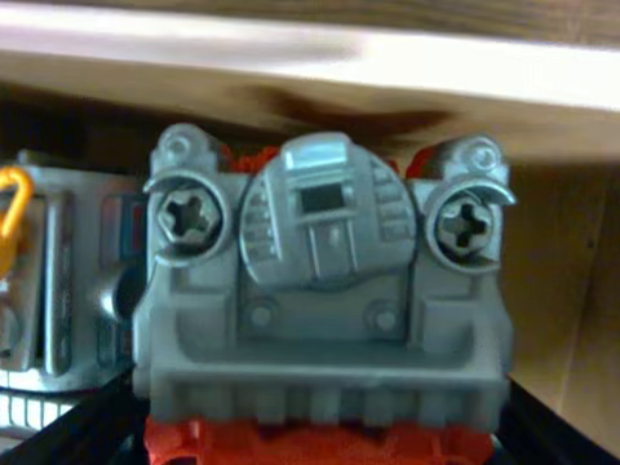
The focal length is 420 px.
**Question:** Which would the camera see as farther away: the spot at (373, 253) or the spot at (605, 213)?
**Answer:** the spot at (605, 213)

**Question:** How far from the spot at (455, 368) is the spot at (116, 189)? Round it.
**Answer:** 8 cm

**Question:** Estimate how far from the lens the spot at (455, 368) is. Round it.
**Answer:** 7 cm

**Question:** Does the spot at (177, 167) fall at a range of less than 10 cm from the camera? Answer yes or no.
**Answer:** yes

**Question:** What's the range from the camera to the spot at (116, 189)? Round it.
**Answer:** 9 cm

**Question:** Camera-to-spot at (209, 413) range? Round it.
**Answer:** 7 cm

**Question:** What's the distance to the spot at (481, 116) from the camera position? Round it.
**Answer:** 7 cm

